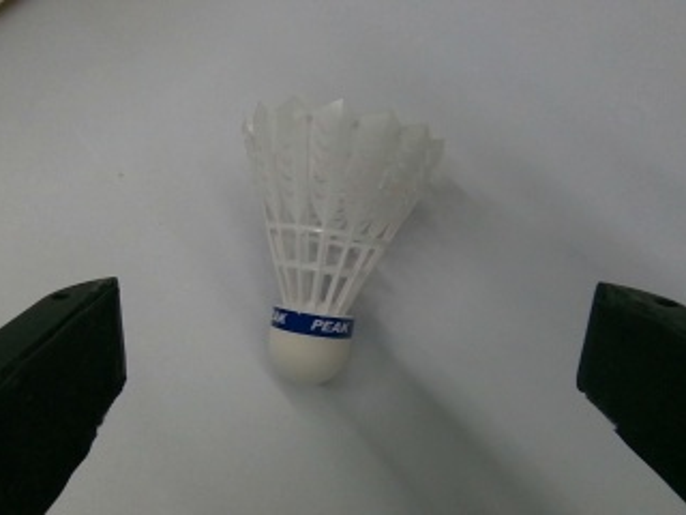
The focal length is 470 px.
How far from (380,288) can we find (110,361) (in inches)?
3.77

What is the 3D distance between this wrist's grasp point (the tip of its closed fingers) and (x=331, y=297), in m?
0.027

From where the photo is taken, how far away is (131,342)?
162 mm

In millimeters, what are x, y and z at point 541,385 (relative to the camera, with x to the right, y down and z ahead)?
(60, 39, 146)

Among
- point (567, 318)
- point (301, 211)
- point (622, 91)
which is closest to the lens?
point (301, 211)

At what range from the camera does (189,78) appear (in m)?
0.200

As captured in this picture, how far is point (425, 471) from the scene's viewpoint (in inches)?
5.53

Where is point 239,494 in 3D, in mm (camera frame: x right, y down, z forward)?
(-33, 74, 143)

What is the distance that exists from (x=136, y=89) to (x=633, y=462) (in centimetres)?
22.8

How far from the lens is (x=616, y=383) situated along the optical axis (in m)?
0.086

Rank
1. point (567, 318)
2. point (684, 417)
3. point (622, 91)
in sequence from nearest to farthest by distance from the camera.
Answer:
point (684, 417) → point (567, 318) → point (622, 91)

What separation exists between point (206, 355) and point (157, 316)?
0.080 ft

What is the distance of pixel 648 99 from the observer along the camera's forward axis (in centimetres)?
18.2

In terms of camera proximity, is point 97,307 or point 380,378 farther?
point 380,378

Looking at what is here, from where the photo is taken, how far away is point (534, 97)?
185 mm

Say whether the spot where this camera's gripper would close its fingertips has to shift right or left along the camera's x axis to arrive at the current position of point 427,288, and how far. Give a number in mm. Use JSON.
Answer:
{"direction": "right", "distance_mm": 29}

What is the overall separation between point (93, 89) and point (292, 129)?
0.133 metres

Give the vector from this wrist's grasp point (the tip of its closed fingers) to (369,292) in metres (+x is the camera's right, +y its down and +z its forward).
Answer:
(0.010, 0.006, 0.048)

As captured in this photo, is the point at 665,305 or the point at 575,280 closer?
the point at 665,305

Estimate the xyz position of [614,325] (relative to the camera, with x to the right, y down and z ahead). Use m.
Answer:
(0.047, 0.012, 0.085)

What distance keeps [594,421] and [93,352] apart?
0.449 ft

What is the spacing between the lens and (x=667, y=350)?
0.075m

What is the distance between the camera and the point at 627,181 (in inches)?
6.73

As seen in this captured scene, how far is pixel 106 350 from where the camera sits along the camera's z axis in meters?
0.081

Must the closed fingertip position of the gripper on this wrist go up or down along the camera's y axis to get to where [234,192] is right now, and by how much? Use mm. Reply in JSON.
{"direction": "up", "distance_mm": 32}

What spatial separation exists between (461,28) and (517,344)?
0.132 metres
